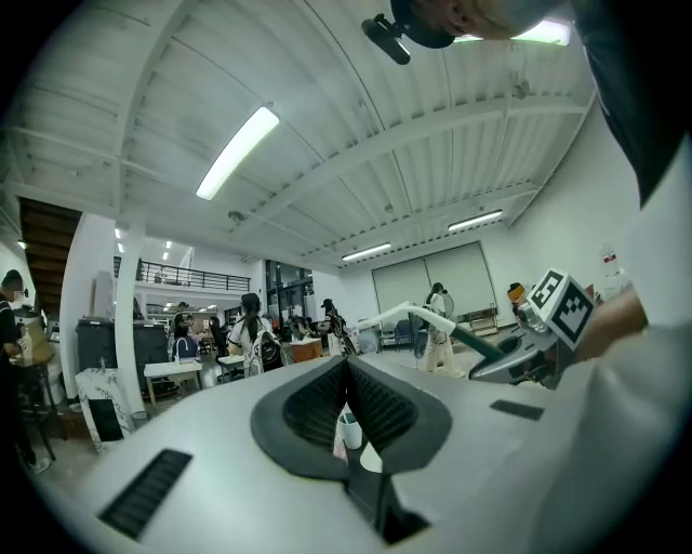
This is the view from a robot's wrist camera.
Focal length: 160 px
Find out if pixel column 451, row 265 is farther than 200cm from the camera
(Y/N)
Y
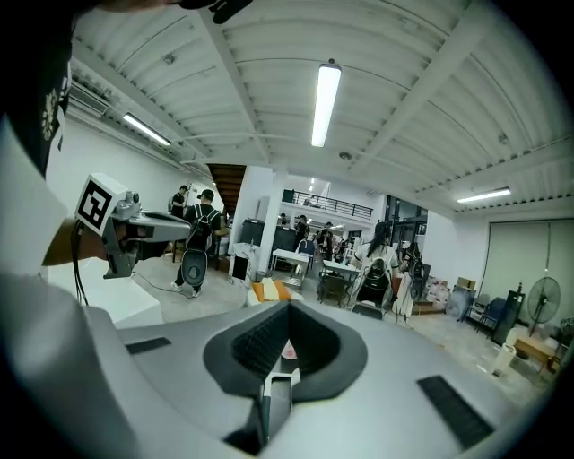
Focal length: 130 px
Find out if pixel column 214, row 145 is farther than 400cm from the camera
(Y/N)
N
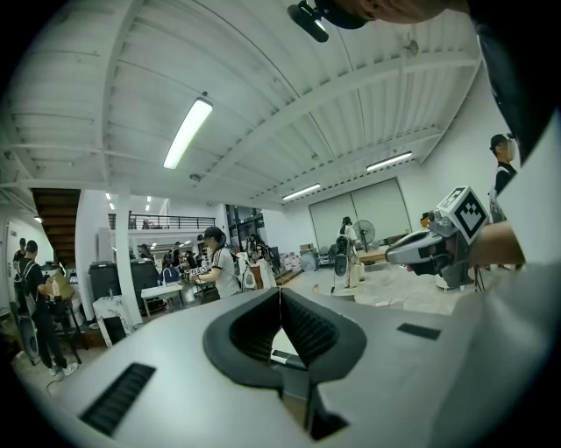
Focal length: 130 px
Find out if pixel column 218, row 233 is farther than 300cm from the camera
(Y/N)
N
